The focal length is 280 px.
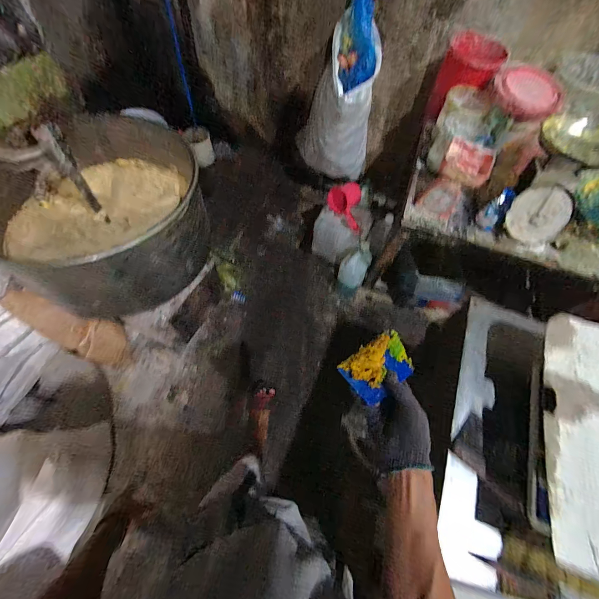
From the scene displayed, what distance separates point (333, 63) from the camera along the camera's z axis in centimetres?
113.8

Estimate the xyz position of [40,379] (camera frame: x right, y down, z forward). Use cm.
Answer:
(-121.8, 37.8, 133.1)

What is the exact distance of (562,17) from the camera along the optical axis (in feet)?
3.697

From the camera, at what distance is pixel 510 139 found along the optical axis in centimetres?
102.5

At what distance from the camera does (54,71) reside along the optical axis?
74.8cm

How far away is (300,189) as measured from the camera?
2024 millimetres

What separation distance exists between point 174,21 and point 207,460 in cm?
233.6

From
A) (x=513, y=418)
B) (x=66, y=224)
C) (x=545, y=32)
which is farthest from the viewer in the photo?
(x=545, y=32)

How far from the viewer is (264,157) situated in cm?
206.5

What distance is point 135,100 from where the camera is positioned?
6.044 ft

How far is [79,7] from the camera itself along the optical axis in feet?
4.585

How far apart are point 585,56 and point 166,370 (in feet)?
7.541

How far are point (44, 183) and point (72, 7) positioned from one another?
1103mm

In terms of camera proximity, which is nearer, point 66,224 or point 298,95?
point 66,224

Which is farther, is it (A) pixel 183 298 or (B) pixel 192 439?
(B) pixel 192 439

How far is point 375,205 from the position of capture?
188.5 cm

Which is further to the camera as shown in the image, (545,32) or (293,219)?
(293,219)

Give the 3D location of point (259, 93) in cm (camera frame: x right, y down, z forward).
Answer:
(-25.6, -130.5, 179.6)

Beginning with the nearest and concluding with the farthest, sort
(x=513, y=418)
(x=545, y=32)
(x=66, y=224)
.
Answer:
(x=513, y=418) < (x=66, y=224) < (x=545, y=32)

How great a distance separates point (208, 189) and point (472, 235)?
1.870 meters

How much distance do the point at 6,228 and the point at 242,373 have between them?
1067mm

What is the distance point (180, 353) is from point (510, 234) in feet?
4.909

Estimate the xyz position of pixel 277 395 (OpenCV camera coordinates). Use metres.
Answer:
(-0.111, 0.495, 1.454)
